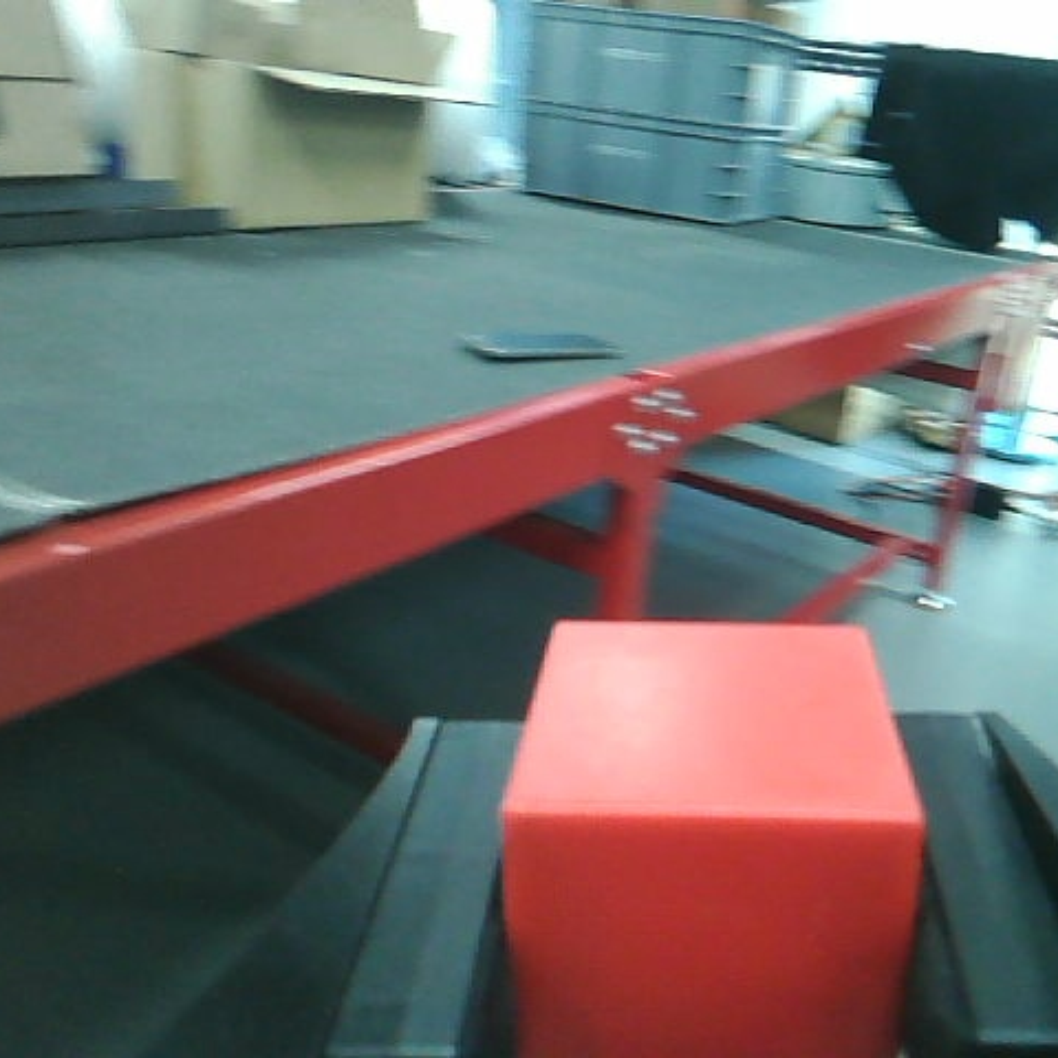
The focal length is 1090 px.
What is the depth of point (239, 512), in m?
0.74
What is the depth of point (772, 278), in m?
1.99
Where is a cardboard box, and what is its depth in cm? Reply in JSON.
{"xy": [36, 115], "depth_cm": 147.6}
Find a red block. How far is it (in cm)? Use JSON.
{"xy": [717, 821], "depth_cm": 8.7}
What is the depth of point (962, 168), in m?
2.74
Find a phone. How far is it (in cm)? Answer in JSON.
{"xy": [505, 342], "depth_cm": 104.6}
